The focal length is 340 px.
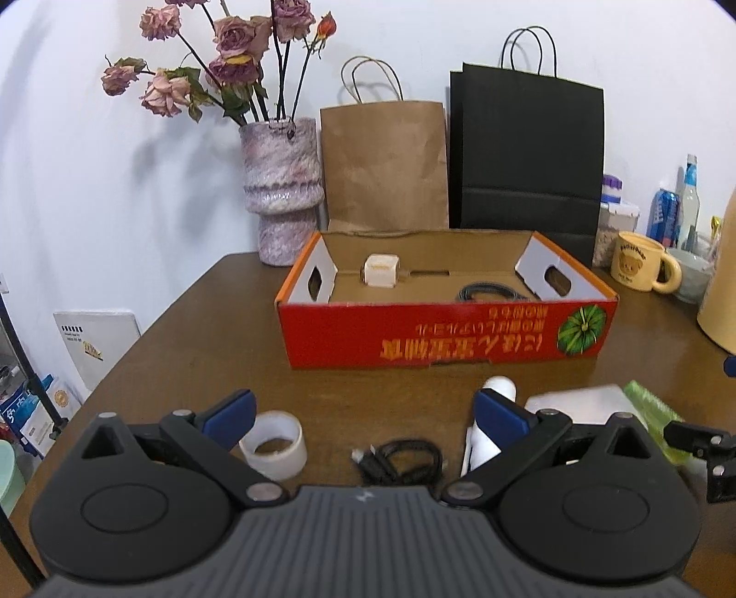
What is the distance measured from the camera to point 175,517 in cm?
4.5

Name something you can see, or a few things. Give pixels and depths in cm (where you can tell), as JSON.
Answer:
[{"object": "black cable", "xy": [398, 460]}, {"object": "white cube charger", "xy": [381, 272], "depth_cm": 45.8}, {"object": "small white cup", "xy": [274, 443], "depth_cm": 23.6}, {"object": "brown paper bag", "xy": [384, 166], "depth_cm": 51.6}, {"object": "red cardboard box", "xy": [442, 334], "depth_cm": 29.1}, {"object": "white tube", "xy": [480, 448], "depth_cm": 20.0}]

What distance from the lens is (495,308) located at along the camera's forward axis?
0.276 m

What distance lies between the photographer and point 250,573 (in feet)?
0.120

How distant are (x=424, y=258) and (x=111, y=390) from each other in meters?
0.443

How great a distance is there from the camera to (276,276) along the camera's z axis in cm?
52.3

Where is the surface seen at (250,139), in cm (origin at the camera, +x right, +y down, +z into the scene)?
(-17.3, -25.2, 45.1)

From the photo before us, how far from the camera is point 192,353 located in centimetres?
34.2

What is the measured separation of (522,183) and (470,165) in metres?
0.089

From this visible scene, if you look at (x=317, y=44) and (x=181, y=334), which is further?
(x=317, y=44)

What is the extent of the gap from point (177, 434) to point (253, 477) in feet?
0.097

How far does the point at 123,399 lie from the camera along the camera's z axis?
10.69 inches

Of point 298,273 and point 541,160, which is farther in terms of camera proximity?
point 541,160

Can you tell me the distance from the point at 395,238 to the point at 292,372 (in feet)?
0.842

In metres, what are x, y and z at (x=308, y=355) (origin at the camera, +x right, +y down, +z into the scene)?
(-0.053, 0.044, 0.307)

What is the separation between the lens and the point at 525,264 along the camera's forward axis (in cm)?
47.4

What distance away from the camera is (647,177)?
52.5cm

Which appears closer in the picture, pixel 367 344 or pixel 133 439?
pixel 133 439
